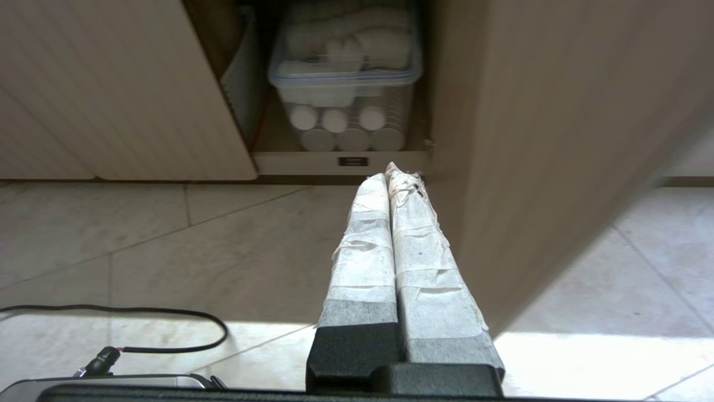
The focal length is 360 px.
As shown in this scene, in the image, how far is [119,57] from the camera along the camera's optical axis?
0.598m

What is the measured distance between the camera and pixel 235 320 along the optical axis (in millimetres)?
732

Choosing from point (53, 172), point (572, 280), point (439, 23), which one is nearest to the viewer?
point (439, 23)

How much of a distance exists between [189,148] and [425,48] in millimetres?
550

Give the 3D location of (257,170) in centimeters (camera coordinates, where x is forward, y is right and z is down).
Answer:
(86.0, -24.0, -7.6)

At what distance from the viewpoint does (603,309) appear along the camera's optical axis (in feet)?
2.308

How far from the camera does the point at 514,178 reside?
0.346 metres

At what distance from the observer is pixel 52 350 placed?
71.8 cm

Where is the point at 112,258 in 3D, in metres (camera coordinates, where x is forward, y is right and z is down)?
(0.830, -0.572, 0.131)

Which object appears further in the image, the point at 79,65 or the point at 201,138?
the point at 201,138

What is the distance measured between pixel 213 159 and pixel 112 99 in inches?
8.62

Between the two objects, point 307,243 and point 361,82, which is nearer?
point 361,82

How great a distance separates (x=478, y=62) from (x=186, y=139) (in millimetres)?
613

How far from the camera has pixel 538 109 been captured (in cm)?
28.8

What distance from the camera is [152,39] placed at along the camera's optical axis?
1.857 feet

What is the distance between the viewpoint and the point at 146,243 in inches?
33.41

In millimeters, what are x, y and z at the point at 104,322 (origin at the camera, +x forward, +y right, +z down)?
(747, -534, 253)

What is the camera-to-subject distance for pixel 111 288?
0.787 meters

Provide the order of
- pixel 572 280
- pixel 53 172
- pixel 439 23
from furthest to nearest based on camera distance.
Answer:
pixel 53 172 > pixel 572 280 > pixel 439 23

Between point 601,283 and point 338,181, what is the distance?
0.621 meters

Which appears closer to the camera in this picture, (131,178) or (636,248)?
(636,248)

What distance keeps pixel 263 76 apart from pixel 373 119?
37.4 cm

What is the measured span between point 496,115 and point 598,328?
0.550m
